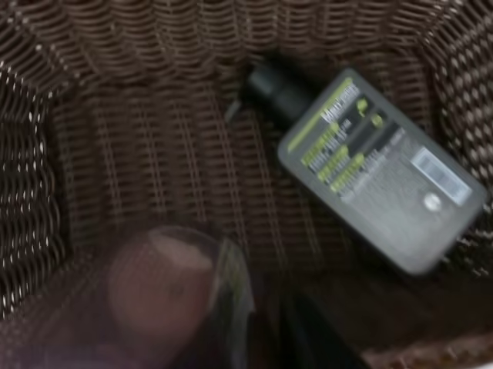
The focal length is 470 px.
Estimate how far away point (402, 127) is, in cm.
23.4
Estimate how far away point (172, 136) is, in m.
0.274
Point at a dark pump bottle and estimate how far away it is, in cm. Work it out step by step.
Location: (350, 146)
Endpoints: (256, 65), (455, 239)
Span in pixels = √((455 - 256)² + (239 - 65)²) = 264 px
Actual span ≈ 13.3 cm
Distance = focal length × actual span / span in pixels = 470 × 13.3 / 264 = 23.7 cm
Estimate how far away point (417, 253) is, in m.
0.233
